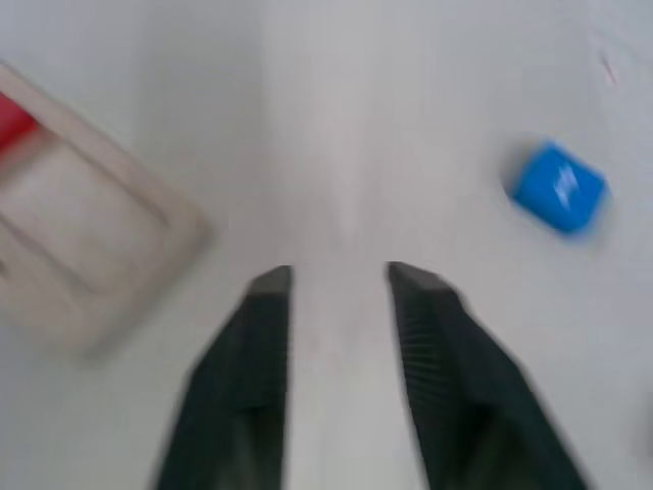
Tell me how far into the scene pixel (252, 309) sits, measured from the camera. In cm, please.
7
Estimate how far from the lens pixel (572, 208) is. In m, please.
0.15
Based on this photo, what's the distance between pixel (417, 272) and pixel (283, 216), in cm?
7
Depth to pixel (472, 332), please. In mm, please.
68
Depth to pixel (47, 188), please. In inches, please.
6
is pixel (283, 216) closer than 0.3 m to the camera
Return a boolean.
true
